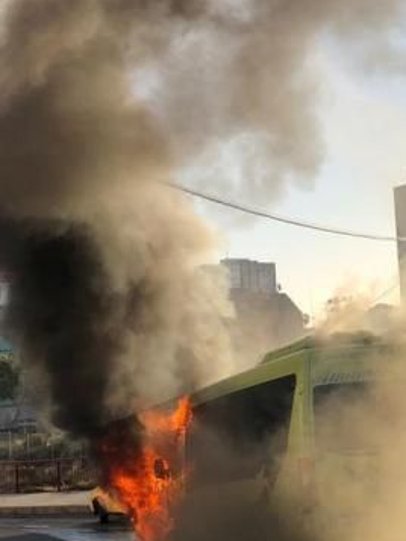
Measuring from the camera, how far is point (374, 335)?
9184 millimetres

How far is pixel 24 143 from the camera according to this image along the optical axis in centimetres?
1219

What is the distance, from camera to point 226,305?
15388mm

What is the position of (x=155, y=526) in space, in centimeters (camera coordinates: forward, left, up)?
(1175, 59, -316)

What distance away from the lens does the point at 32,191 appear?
12349mm

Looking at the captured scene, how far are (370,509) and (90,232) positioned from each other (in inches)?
235

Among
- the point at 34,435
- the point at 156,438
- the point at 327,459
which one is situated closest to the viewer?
the point at 327,459

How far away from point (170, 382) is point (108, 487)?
65.3 inches

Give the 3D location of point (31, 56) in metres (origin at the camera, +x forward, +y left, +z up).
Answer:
(12.21, 2.16, 2.68)

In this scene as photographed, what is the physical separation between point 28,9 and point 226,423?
5.71 meters

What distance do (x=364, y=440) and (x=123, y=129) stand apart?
5794 millimetres

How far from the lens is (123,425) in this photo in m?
12.5

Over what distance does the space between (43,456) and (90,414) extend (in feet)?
66.3

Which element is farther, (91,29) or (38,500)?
(38,500)

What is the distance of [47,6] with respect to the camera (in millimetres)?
12096

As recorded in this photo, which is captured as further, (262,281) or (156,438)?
(262,281)

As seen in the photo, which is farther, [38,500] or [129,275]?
[38,500]

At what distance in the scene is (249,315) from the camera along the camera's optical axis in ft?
57.2

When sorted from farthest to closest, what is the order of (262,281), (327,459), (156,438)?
1. (262,281)
2. (156,438)
3. (327,459)

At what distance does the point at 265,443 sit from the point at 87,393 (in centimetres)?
412

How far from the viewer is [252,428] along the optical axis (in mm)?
9763

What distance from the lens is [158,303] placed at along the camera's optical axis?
13.5 metres

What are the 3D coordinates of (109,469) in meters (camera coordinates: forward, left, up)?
(12.83, 1.25, -2.66)
